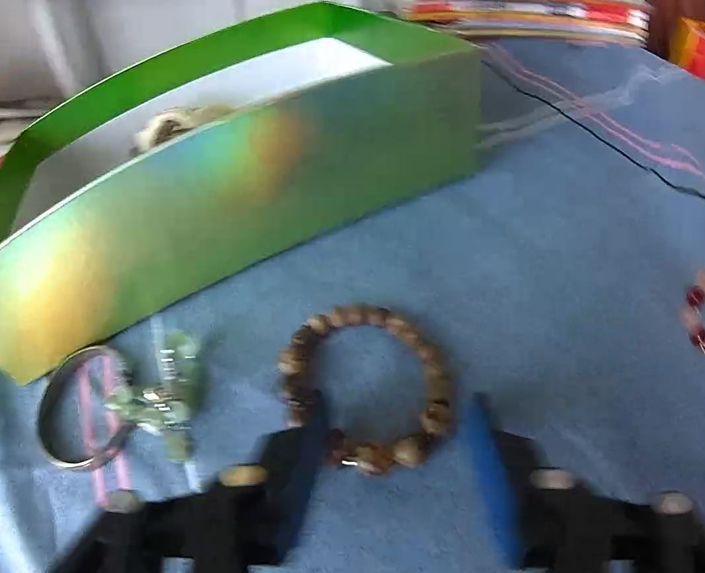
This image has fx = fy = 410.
> Point <519, 54> nearer to the lens than the pale green charm @ <166, 402>?
Nope
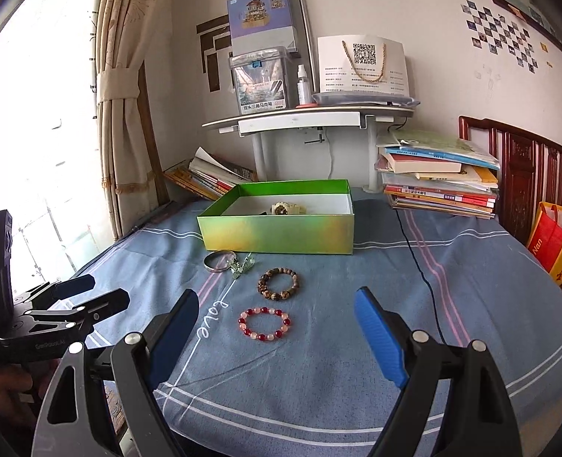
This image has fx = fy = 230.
> The open green box @ <278, 230> nearer to the lens than the curtain @ <122, 119>?
Yep
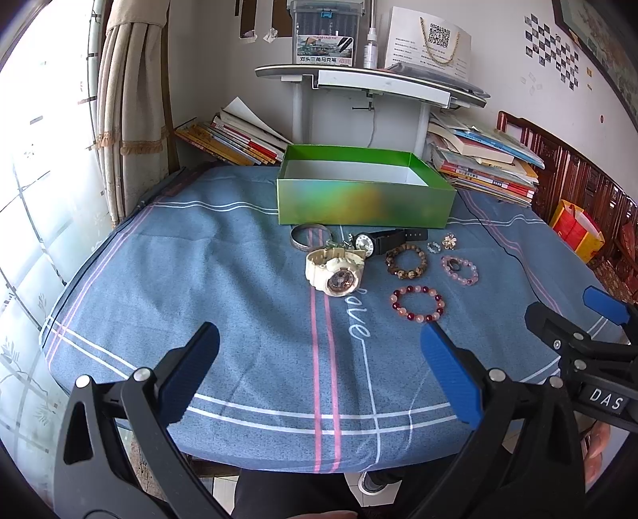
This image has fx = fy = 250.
> The open green box @ <365, 200> nearer to the lens than point <125, 287>?
Nope
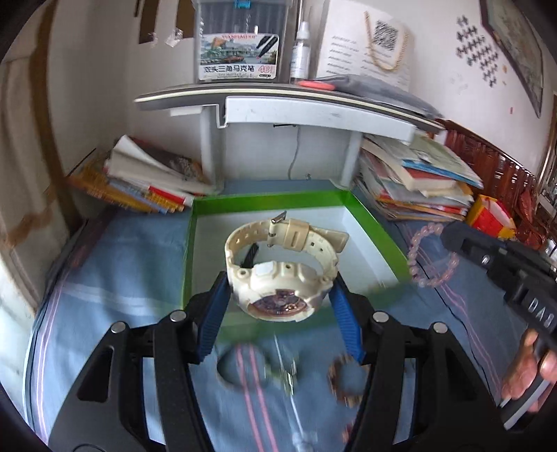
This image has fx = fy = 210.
> The blue cloth @ <122, 264> nearer to the lens than the grey shelf stand @ <285, 111>?
Nope
